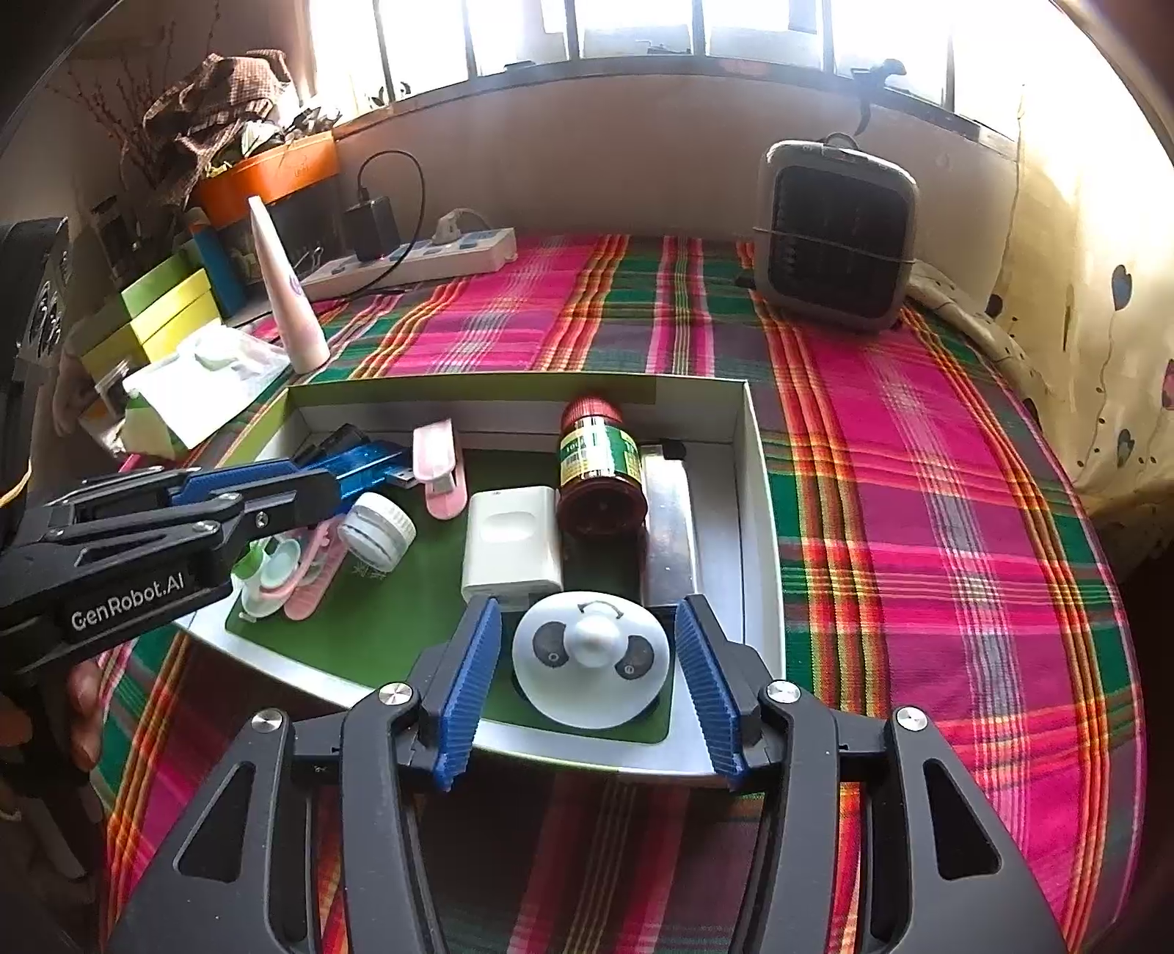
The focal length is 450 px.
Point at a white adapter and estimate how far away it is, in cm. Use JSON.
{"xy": [509, 543], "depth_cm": 14.6}
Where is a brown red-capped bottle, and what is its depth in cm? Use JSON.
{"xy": [599, 470], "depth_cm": 14.6}
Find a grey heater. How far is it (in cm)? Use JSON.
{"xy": [837, 235], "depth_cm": 23.1}
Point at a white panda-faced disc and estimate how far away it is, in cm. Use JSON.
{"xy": [591, 657], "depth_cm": 11.7}
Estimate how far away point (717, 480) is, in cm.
18.3
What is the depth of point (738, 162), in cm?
36.3
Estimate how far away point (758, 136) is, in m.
0.334
